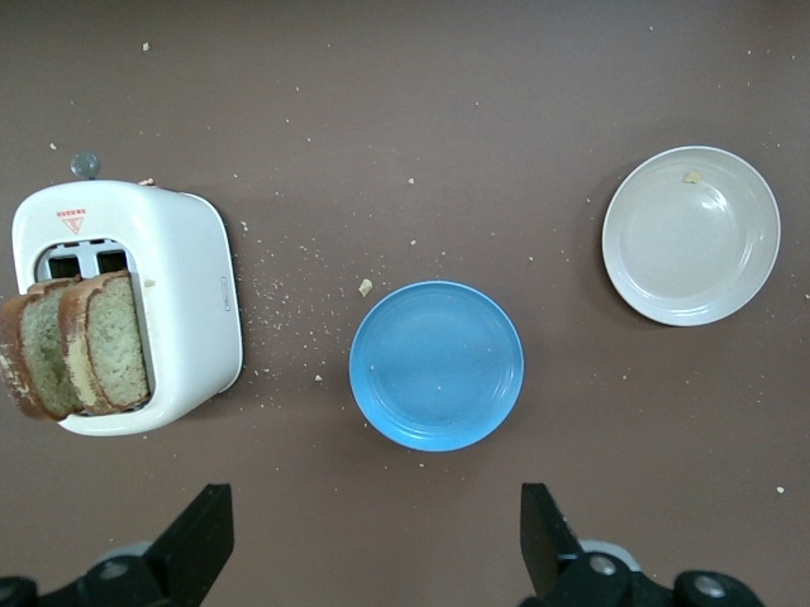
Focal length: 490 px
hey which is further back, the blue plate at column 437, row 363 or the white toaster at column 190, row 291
The blue plate.
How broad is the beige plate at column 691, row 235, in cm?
Roughly 19.4 centimeters.
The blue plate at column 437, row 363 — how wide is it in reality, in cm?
Roughly 19.9 centimeters.
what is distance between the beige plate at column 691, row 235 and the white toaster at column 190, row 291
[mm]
Roughly 530 millimeters.
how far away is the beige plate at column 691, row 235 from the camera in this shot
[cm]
Roughly 54.5 centimeters.
